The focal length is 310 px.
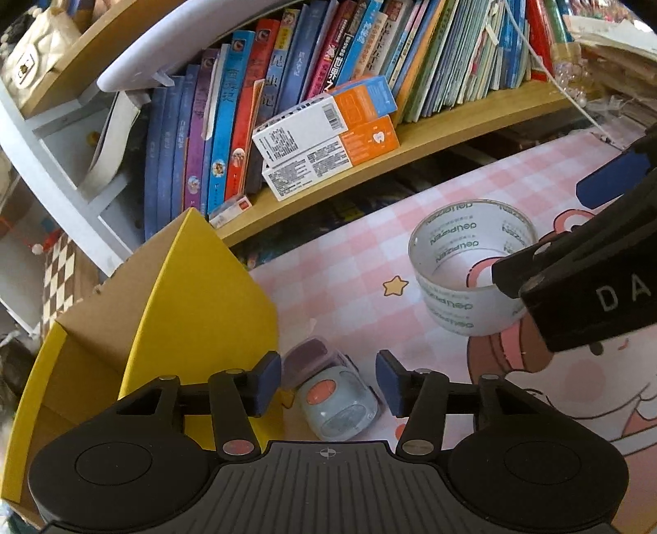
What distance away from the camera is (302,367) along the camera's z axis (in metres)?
0.16

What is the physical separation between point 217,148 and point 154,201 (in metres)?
0.12

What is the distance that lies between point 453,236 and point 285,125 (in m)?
0.19

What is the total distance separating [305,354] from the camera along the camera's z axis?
0.563 ft

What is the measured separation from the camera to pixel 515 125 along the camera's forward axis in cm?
39.1

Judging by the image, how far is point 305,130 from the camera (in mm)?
273

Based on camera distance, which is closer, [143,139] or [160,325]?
[160,325]

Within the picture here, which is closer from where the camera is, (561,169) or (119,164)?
(561,169)

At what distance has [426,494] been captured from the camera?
0.04 m

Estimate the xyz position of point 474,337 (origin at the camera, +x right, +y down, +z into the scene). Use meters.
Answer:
(0.090, 0.034, 0.174)

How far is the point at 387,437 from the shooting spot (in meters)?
0.16

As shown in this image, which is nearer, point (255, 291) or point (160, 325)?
point (160, 325)

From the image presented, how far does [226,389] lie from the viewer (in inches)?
3.44

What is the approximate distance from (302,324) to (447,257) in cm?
12.7

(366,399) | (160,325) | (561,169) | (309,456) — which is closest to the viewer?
(309,456)

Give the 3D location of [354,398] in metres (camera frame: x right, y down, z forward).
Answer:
(0.013, 0.058, 0.149)

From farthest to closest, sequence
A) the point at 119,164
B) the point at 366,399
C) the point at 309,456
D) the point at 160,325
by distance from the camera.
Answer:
1. the point at 119,164
2. the point at 366,399
3. the point at 160,325
4. the point at 309,456

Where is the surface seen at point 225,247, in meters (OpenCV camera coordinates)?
(-0.078, -0.027, 0.219)

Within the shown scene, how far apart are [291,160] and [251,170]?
77 mm

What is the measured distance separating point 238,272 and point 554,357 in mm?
224

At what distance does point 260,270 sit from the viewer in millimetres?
325

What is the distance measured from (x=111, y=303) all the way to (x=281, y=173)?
0.702 feet

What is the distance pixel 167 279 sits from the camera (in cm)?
14.4
